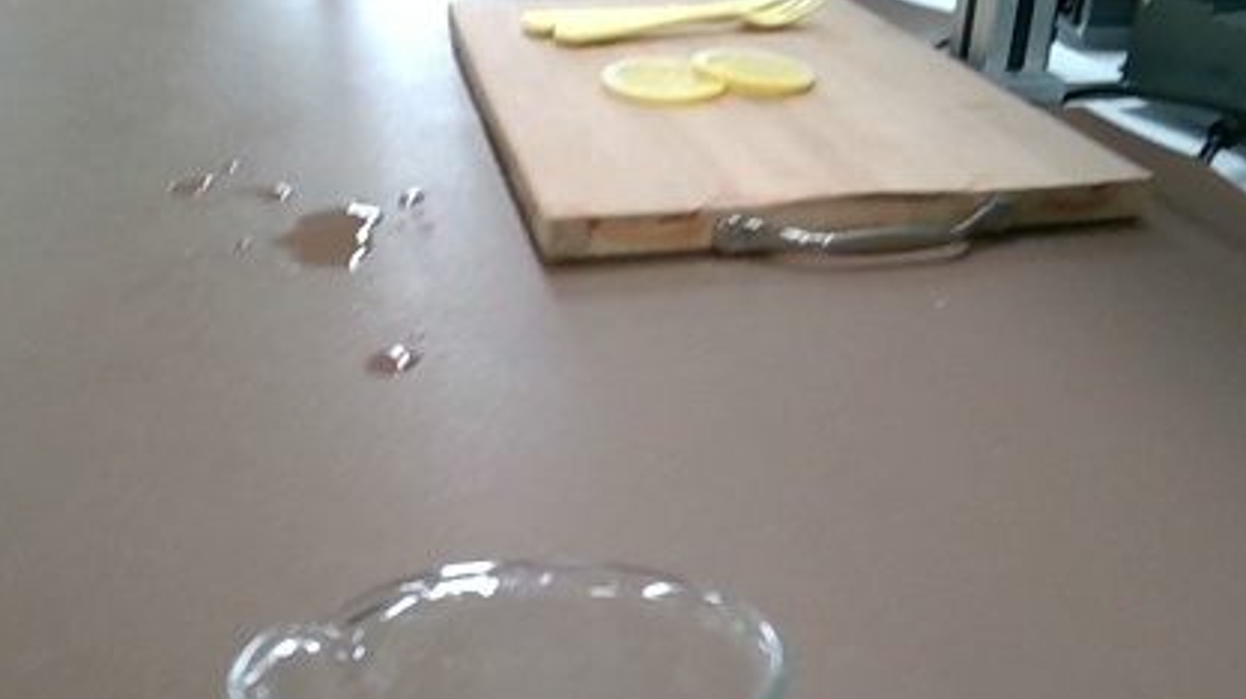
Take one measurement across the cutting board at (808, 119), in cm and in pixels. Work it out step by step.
Actual size ≈ 24.3 cm
Edges: (492, 132), (1044, 111)
Size in the image = √((1044 - 492)² + (132 - 111)²) = 552 px
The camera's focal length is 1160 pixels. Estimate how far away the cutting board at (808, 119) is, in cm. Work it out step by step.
Distance = focal length · actual size / size in the image = 1160 · 24.3 / 552 = 51.1 cm
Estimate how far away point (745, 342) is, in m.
0.358
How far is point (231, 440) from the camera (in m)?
0.303
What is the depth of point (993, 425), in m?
0.320
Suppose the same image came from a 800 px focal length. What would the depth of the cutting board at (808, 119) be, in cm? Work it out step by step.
Distance = focal length · actual size / size in the image = 800 · 24.3 / 552 = 35.2 cm
